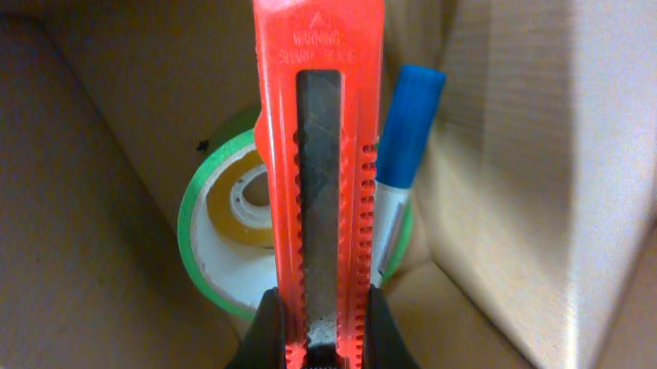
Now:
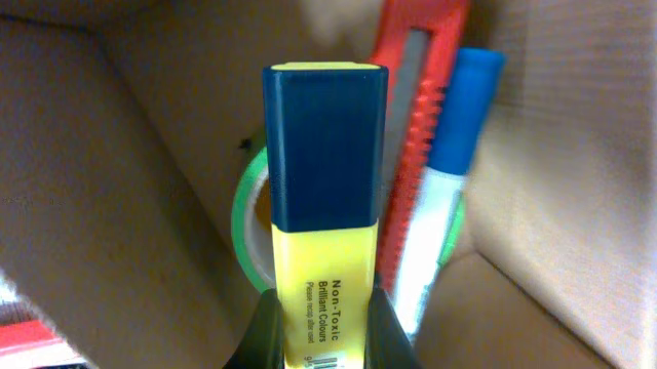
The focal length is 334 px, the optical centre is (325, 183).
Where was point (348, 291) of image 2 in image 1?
moved
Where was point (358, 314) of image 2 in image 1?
moved
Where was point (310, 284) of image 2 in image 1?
moved
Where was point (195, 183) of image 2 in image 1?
[150, 184]
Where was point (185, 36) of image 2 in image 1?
[138, 34]
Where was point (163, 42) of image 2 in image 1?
[115, 39]
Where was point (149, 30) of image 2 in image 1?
[99, 25]
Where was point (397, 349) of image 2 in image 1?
on the gripper
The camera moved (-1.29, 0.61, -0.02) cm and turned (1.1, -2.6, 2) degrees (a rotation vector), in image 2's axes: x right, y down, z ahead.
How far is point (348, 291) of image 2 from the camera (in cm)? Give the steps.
Match in image 1: it moved, so can't triangulate
Depth: about 7.9 cm
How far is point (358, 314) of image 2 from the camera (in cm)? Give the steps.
Match in image 1: it moved, so can't triangulate
Depth: about 8.1 cm
